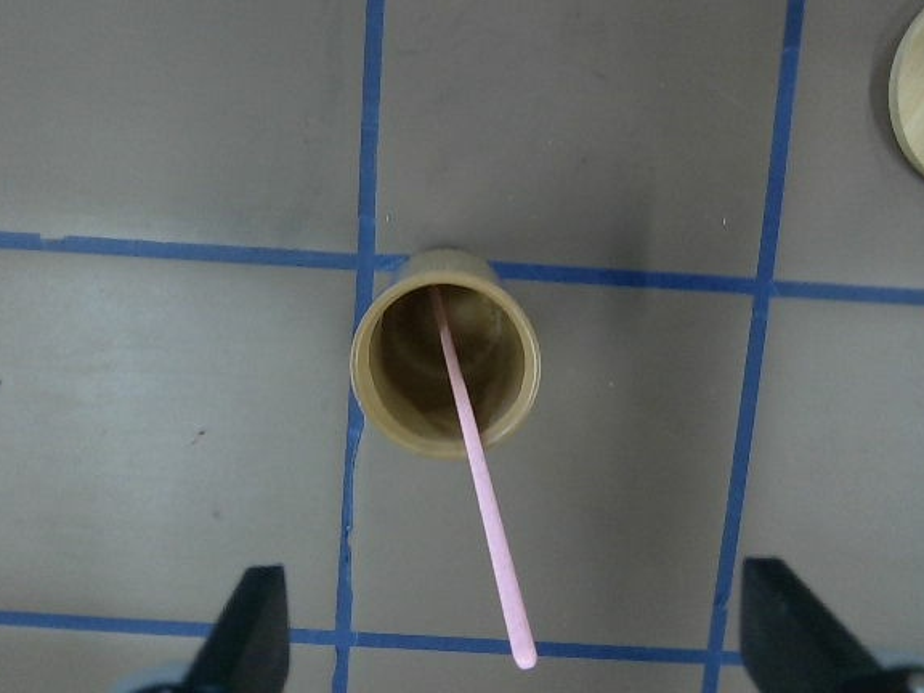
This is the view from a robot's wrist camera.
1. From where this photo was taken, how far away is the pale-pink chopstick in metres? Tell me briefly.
The camera is 0.236 meters from the pale-pink chopstick.
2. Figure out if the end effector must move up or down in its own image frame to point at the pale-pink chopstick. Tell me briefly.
Go down.
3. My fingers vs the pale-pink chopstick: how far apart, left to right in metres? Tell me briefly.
My estimate is 0.006 meters right.
